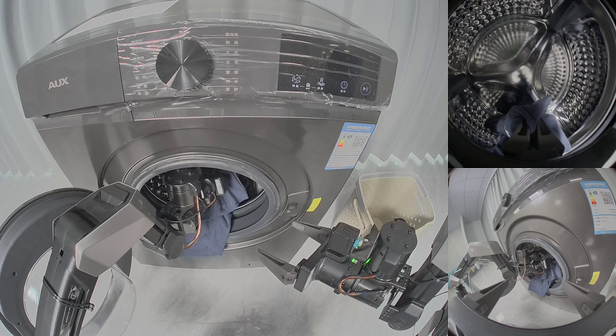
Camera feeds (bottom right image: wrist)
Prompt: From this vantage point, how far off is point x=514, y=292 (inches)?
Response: 26.4 inches

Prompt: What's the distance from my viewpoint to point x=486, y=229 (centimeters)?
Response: 233.4 centimeters

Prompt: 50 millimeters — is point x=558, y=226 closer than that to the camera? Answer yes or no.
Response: no

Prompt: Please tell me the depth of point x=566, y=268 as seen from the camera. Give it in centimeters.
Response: 15.2 centimeters

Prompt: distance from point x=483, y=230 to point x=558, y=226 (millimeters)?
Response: 4629 millimeters

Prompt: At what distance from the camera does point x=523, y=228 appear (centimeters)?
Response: 20.2 centimeters

